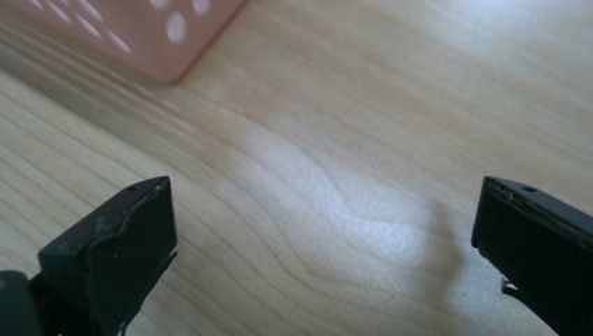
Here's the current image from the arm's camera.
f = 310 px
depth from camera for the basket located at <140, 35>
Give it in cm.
10 cm from the camera.
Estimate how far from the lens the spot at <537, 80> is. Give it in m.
Around 0.12 m.
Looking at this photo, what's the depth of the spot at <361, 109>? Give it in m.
Its depth is about 0.12 m.
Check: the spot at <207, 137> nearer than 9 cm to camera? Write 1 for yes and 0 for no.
0
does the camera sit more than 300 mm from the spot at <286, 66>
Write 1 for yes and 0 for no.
0
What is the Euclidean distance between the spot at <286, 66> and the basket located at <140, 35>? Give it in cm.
6 cm or so.
